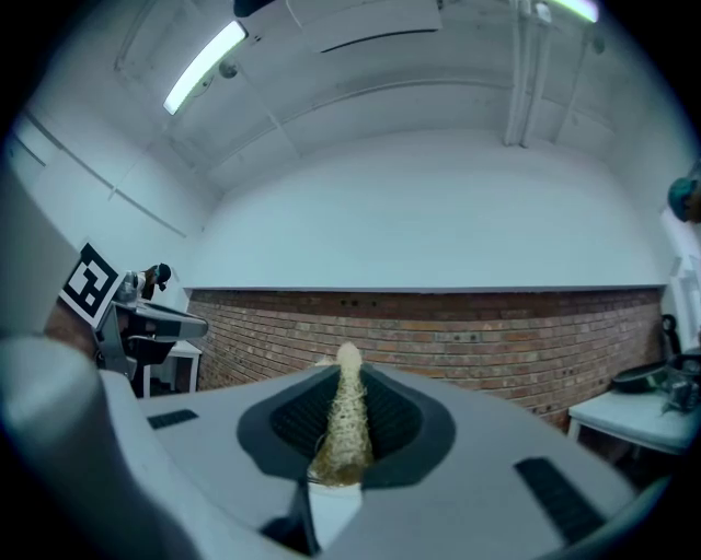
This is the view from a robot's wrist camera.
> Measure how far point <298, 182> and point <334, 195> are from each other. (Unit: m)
That's roughly 0.546 metres.
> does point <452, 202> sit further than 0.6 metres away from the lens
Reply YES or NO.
YES
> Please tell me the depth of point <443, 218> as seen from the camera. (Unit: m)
0.837 metres or so.
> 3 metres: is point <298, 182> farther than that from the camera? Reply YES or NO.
NO
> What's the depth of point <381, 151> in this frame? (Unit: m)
Close to 1.217 metres.
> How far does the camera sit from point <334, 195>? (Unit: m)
It's roughly 1.164 metres from the lens.
